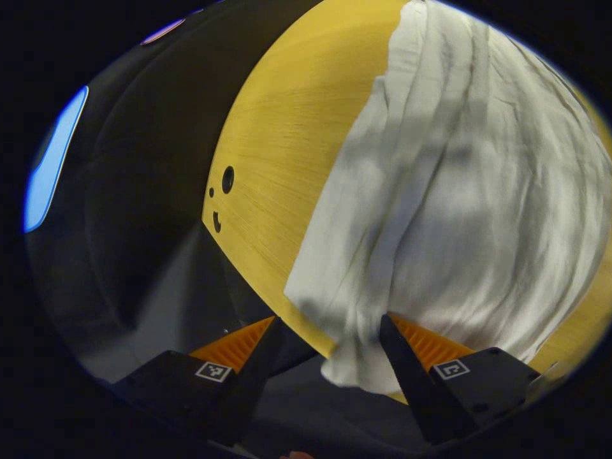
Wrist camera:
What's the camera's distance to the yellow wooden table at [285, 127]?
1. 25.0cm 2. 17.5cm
1
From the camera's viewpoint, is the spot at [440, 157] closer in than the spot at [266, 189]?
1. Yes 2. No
1
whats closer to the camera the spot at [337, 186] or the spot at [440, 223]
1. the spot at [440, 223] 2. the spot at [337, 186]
1
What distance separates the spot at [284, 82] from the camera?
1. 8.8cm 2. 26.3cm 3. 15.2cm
2
